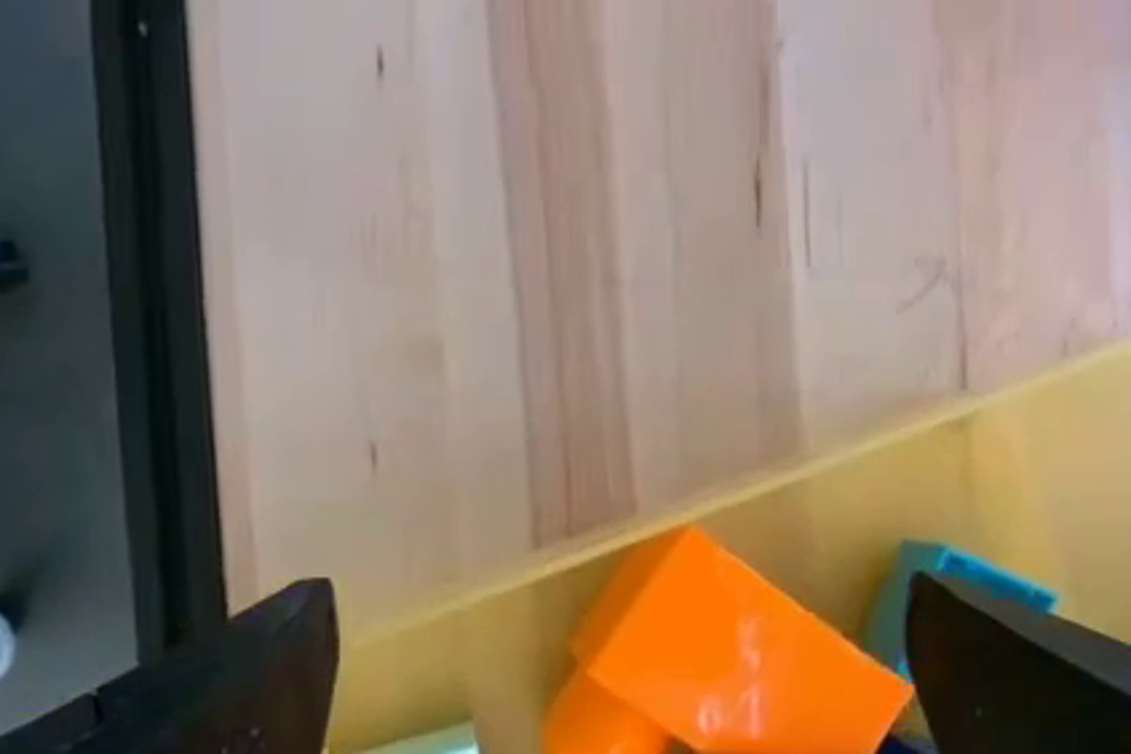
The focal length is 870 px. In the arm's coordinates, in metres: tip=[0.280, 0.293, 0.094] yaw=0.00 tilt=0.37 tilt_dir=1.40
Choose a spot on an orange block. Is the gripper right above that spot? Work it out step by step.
Orange block: pixel (739, 656)
Spot straight below the gripper: (576, 554)
Gap right in the image ~ 0.031 m
Gap up in the image ~ -0.018 m
Image right, in the arm's axes = (cos(yaw), sin(yaw)) = (cos(0.00), sin(0.00)) = (1.000, 0.000)
Image up, in the arm's axes = (-sin(yaw), cos(yaw)) = (0.000, 1.000)
Move = gap right * image right + gap up * image up = 0.031 * (1.000, 0.000) + (-0.018) * (0.000, 1.000) = (0.031, -0.018) m
Goal = tip + move = (0.280, 0.293) + (0.031, -0.018) = (0.311, 0.275) m
Distance to move = sqrt(0.031**2 + (-0.018)**2) = 0.036 m
Lined up (within 0.02 m)? 0.036 >= 0.02, so no
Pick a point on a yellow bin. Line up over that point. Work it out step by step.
Yellow bin: pixel (1124, 458)
Spot straight below the gripper: (576, 554)
Gap right in the image ~ 0.148 m
Gap up in the image ~ 0.024 m
Image right, in the arm's axes = (cos(yaw), sin(yaw)) = (cos(0.00), sin(0.00)) = (1.000, 0.000)
Image up, in the arm's axes = (-sin(yaw), cos(yaw)) = (0.000, 1.000)
Move = gap right * image right + gap up * image up = 0.148 * (1.000, 0.000) + 0.024 * (0.000, 1.000) = (0.148, 0.024) m
Goal = tip + move = (0.280, 0.293) + (0.148, 0.024) = (0.428, 0.317) m
Distance to move = sqrt(0.148**2 + 0.024**2) = 0.150 m
Already lined up (within 0.02 m)? 0.150 >= 0.02, so no
